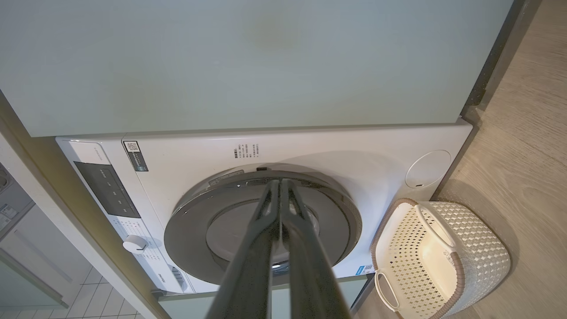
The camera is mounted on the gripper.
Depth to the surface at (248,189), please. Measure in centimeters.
~40.7 centimeters
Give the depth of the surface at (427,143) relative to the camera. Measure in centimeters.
~43.8 centimeters
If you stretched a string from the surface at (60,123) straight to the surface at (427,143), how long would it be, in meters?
~0.649 meters
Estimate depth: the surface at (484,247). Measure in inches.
~15.1 inches
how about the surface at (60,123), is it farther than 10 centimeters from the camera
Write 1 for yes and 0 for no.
1
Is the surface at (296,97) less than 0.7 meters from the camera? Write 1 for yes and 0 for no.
1
